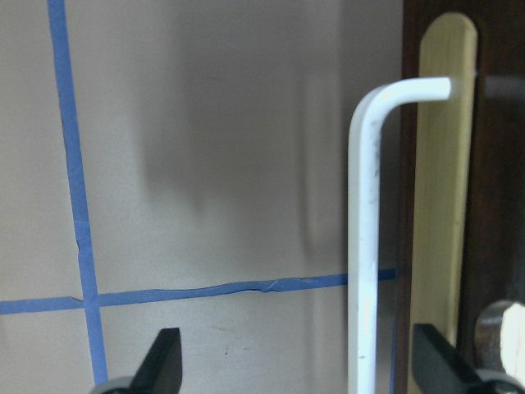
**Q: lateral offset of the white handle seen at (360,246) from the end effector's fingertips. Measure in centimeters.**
2.2 cm to the right

